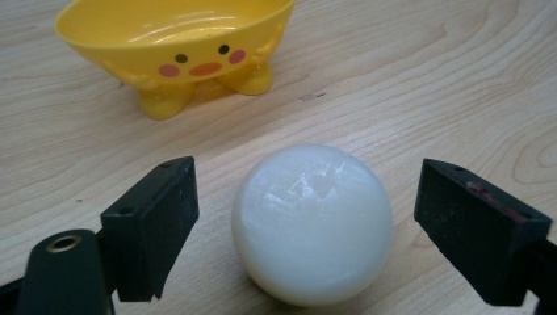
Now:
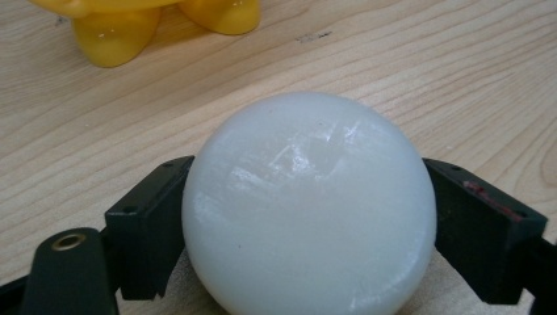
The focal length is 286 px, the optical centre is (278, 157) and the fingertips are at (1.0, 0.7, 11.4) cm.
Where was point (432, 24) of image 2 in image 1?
[401, 86]
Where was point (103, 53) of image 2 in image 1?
[158, 110]
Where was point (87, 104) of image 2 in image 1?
[146, 147]
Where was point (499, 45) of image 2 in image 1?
[450, 103]
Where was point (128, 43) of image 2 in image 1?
[176, 103]
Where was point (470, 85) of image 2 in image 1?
[429, 134]
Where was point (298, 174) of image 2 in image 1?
[306, 198]
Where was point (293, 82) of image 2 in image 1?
[298, 131]
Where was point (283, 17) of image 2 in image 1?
[289, 81]
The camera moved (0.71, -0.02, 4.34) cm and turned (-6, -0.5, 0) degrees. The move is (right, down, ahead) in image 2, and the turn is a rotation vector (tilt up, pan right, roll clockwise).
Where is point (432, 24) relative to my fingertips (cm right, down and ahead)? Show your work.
In image 1: (401, 86)
Lens distortion: small
Corrected for the turn = (401, 86) rotated by (6, 0.5, 0) degrees = (408, 53)
Parallax in y = 53 − 24 = 29 px
Pixels from centre = 53 − 157 = -104 px
Depth = (focal length × move down − pixels from centre × move ahead) ÷ parallax = (286 × (-0.02) − (-104) × 4.34) ÷ 29 = (-5.72 − (-451.36)) ÷ 29 = 445.64 ÷ 29 = 15.4 cm
Right of the camera = (x − centre x) × depth ÷ focal length = (432 − 278) × 15.4 ÷ 286 = 8.3 cm
Down from the camera = (y − centre y) × depth ÷ focal length = (24 − 157) × 15.4 ÷ 286 = -7.2 cm
From the fingertips = (right, down, depth) − fingertips = (8.3, -7.2, 15.4) − (1.0, 0.7, 11.4) = (7.3, -7.9, 4.0) cm
Would the fingertips close on that exact spot? no
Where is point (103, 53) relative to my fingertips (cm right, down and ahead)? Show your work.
In image 1: (158, 110)
Lens distortion: small
Corrected for the turn = (158, 110) rotated by (6, 0.5, 0) degrees = (158, 79)
Parallax in x = 158 − 103 = 55 px
Pixels from centre = 158 − 278 = -120 px
Depth = (focal length × move right − pixels from centre × move ahead) ÷ parallax = (286 × 0.71 − (-120) × 4.34) ÷ 55 = (203.06 − (-520.8)) ÷ 55 = 723.86 ÷ 55 = 13.2 cm
Right of the camera ≈ -8.2 cm
Down from the camera ≈ -4.9 cm
From the fingertips = (right, down, depth) − fingertips = (-8.2, -4.9, 13.2) − (1.0, 0.7, 11.4) = (-9.2, -5.6, 1.8) cm
Would the fingertips close on that exact spot? no
